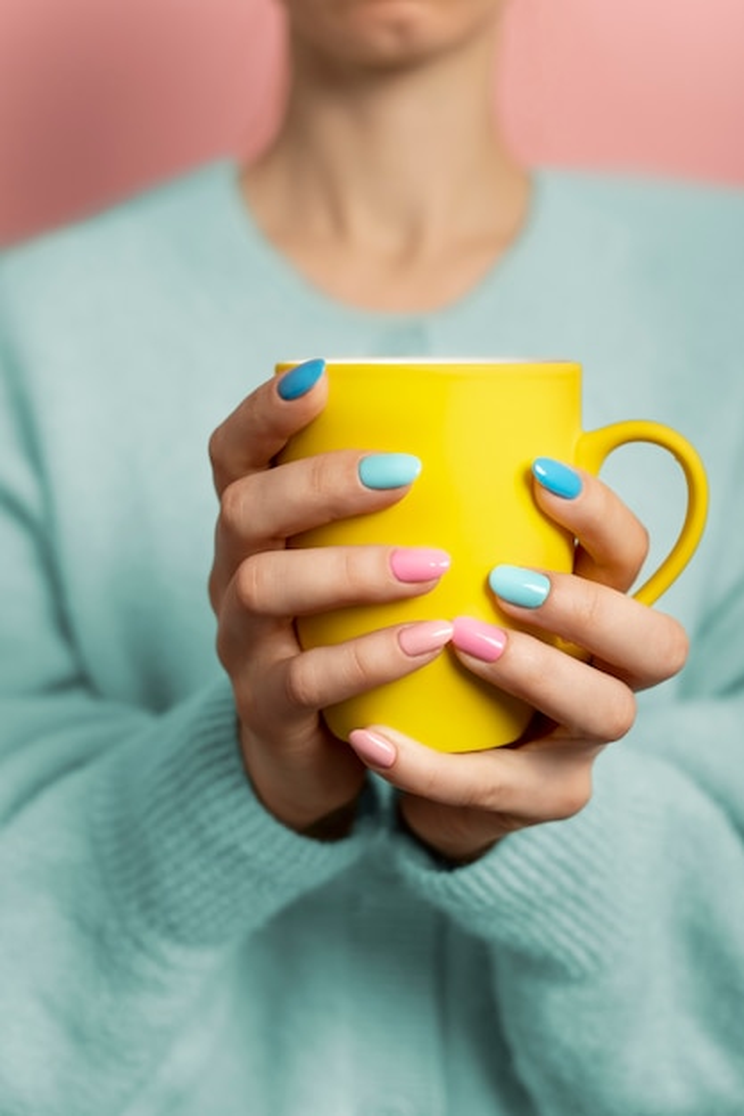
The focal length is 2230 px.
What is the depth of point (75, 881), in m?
0.794
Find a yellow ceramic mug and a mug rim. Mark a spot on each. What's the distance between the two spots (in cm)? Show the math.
Yellow ceramic mug: at (466, 516), depth ≈ 61.2 cm
Mug rim: at (438, 361), depth ≈ 61.4 cm
Difference across the image ≈ 4.3 cm
Depth difference = 61.4 - 61.2 = 0.2 cm
Distance = √(difference across the image² + depth difference²) = √(4.3² + 0.2²) = 4.3 cm
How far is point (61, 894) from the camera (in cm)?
79.3
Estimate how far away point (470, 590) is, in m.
0.617
